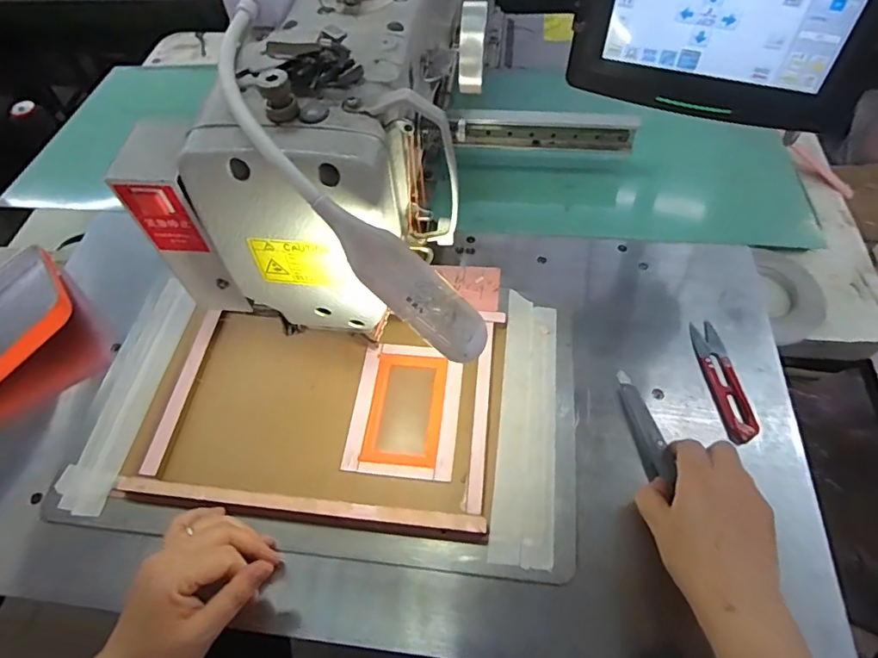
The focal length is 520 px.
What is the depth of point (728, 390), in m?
0.458
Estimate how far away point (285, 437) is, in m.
0.450
